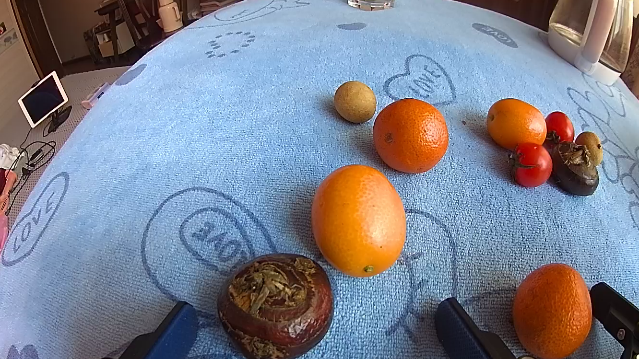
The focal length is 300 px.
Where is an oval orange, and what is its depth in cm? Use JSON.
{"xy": [357, 209], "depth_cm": 10.2}
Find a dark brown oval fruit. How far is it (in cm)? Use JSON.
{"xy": [275, 308], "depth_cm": 8.9}
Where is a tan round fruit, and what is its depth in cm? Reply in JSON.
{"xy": [355, 101], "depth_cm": 16.3}
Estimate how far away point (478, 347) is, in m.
0.07
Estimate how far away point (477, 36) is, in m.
0.28
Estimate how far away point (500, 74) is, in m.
0.22
